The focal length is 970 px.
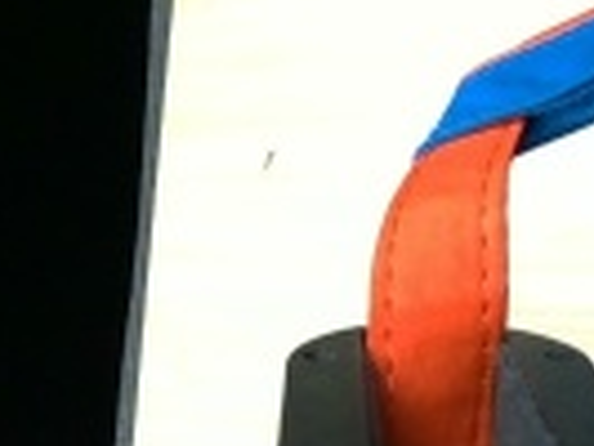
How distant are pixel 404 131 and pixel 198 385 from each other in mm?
212

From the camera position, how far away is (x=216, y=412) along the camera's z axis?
0.60 metres

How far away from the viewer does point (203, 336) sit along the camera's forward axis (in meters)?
0.62

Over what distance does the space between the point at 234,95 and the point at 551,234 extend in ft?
0.82

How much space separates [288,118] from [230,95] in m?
0.06

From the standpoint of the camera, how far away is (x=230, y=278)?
605 millimetres

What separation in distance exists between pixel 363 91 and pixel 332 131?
0.03m

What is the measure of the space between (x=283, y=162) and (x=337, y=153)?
0.04m

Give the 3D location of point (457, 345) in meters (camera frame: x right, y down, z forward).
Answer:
(0.018, 0.014, 0.107)

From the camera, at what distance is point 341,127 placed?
21.84 inches

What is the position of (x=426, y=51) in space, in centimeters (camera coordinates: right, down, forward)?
(6.9, -8.8, 51.9)

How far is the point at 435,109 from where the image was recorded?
50.9 centimetres

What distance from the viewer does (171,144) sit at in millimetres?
661

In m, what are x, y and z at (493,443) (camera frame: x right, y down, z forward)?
(0.022, 0.024, 0.104)

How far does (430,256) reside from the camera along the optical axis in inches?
4.20

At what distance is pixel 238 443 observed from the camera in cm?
57.9

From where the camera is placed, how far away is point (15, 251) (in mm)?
748
